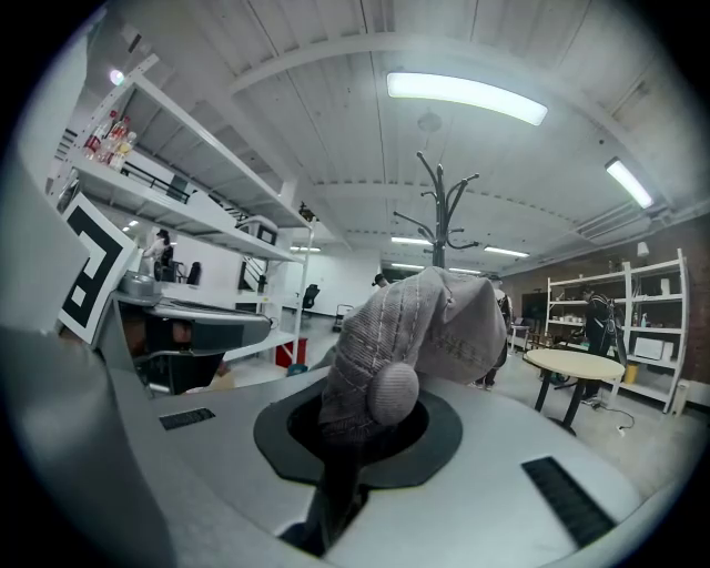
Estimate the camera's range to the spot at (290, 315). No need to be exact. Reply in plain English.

Approximately 17 ft.

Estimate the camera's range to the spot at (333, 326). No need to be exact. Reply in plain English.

Approximately 16 ft.

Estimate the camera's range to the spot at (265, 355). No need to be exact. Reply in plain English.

Approximately 6 ft.

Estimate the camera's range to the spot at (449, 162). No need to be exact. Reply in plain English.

Approximately 5 ft.

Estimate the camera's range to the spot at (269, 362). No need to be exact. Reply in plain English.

Approximately 6 ft.

